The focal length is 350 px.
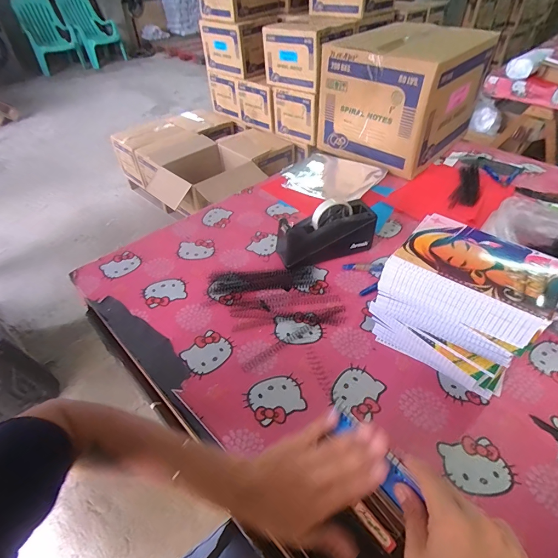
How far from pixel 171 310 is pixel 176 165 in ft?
6.73

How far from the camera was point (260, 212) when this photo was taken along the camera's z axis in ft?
3.02

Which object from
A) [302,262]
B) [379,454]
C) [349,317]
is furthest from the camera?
[302,262]

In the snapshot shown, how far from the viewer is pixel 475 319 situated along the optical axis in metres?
0.47

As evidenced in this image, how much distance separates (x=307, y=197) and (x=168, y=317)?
575 millimetres

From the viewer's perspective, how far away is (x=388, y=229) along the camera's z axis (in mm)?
849

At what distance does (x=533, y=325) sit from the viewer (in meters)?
0.42

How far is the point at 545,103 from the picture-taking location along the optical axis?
1.77 metres

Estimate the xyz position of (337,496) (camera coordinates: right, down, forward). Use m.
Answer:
(0.055, 0.203, 0.330)

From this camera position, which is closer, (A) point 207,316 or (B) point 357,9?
(A) point 207,316

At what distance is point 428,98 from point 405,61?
0.345 ft

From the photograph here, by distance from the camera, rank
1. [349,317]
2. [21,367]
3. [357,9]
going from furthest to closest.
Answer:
[357,9], [21,367], [349,317]

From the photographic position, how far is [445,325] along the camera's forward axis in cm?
52.0

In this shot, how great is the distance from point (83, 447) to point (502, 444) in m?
0.53

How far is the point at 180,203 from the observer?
6.930 feet

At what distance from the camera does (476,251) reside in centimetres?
51.4

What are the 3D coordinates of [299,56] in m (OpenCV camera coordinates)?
(0.126, -1.403, 2.231)

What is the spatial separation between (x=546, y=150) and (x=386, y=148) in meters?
1.59

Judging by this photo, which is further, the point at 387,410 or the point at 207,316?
the point at 207,316

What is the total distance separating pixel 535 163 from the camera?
108.5 cm

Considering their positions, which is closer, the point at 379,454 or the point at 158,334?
the point at 379,454

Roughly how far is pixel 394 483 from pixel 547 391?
374 millimetres

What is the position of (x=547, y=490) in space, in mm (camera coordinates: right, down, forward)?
(335, 265, 442)
